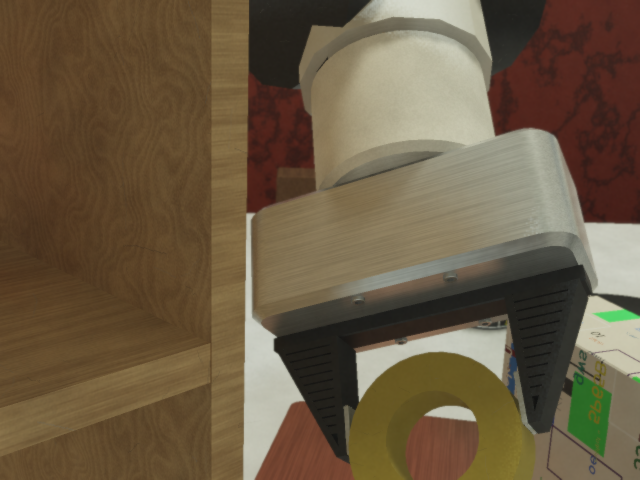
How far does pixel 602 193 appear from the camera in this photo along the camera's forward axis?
4000 mm

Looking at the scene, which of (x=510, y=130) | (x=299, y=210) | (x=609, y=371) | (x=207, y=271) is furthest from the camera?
(x=510, y=130)

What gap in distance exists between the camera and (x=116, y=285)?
0.260 meters

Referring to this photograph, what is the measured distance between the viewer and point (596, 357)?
0.385 m

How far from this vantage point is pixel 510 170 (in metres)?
0.280

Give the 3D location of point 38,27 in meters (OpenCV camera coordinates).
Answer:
(-0.091, -0.069, 0.269)

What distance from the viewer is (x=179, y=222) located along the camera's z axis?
23.0 cm

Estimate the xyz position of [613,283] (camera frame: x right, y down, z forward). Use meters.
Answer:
(0.339, 0.050, 0.957)

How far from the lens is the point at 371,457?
278 mm

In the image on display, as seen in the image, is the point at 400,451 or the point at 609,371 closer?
the point at 400,451

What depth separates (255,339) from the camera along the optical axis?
757 millimetres

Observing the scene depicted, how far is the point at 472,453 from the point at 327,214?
325 mm

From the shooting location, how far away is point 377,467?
0.276 metres

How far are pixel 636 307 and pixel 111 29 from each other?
2.334 ft

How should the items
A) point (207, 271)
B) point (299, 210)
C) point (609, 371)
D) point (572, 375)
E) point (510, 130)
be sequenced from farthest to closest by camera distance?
point (510, 130) → point (572, 375) → point (609, 371) → point (299, 210) → point (207, 271)

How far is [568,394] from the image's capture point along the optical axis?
406 millimetres

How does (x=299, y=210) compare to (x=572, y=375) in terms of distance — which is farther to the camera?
(x=572, y=375)

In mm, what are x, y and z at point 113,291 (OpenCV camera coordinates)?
(-65, 16, 262)

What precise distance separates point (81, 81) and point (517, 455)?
0.582ft

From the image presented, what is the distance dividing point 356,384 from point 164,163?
124mm

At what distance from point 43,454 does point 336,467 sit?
0.264 meters

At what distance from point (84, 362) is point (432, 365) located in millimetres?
121

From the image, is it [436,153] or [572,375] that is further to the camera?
[572,375]
